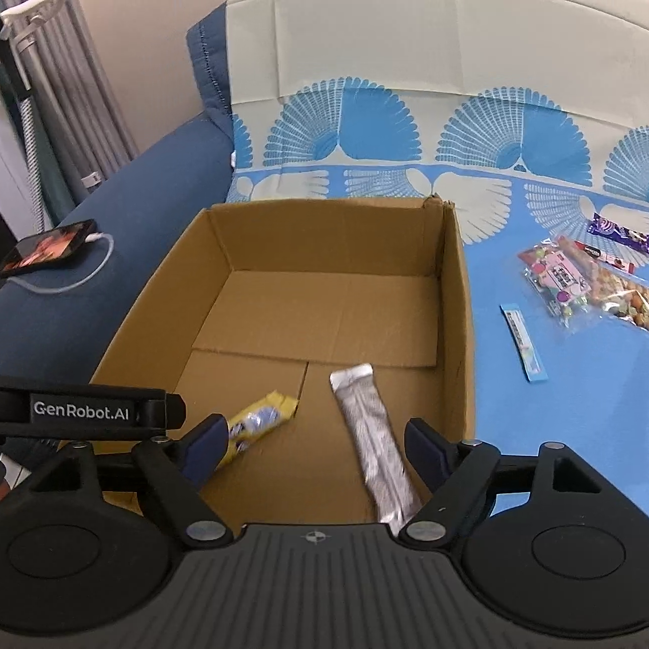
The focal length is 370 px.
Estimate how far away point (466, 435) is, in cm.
19.0
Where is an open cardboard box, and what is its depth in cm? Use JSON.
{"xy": [331, 235], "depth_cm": 40.7}
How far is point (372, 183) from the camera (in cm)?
54.2
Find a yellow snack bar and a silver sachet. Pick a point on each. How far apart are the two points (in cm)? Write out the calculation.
Yellow snack bar: pixel (261, 415), depth ≈ 31.1 cm
Silver sachet: pixel (376, 440), depth ≈ 29.4 cm
Difference in the image plane ≈ 9.7 cm
Depth difference = 31.1 - 29.4 = 1.7 cm
Total distance = √(difference in the image plane² + depth difference²) = √(9.7² + 1.7²) = 9.8 cm
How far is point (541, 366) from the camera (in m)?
0.34
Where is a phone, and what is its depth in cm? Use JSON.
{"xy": [51, 247], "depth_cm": 36.1}
